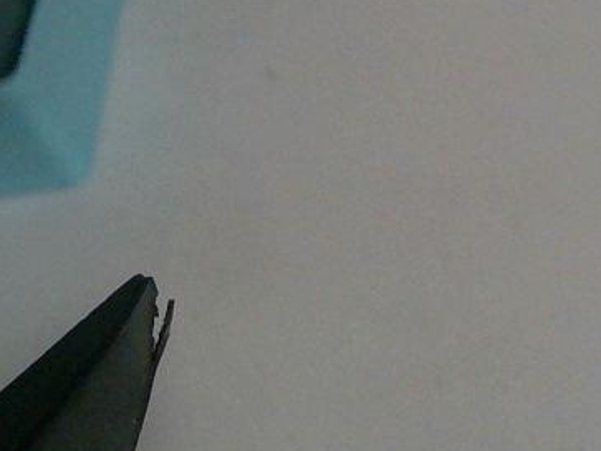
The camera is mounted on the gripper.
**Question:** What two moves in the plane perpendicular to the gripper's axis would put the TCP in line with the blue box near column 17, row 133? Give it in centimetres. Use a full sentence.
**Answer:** To line the gripper up with the blue box near column 17, row 133 in its own frame, it should move 19.3 cm to the left and 11.6 cm down.

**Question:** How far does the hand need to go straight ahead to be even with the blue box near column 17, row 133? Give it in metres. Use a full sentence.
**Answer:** The remaining forward travel before the fingers are even with the blue box near column 17, row 133 is 0.244 m.

